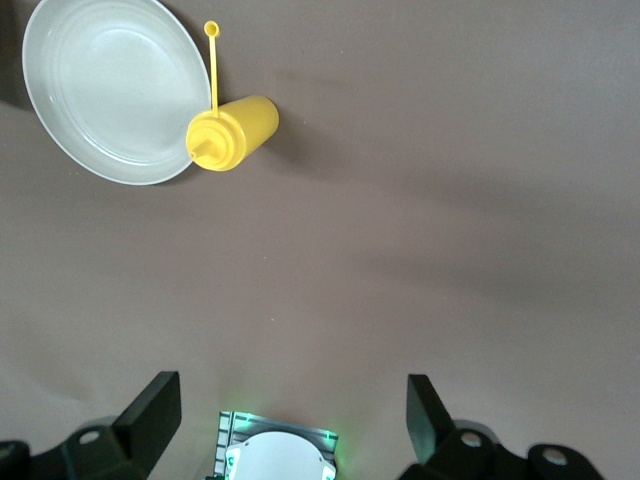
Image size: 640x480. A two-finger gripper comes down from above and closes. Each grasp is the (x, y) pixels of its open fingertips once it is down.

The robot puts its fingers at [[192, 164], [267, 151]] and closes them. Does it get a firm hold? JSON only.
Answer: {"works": true}

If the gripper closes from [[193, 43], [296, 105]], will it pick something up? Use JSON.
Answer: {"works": false, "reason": "off_balance"}

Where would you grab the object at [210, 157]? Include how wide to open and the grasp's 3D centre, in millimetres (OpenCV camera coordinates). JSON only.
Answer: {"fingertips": [[200, 102], [238, 173]], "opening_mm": 61, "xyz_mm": [-81, -82, 308]}

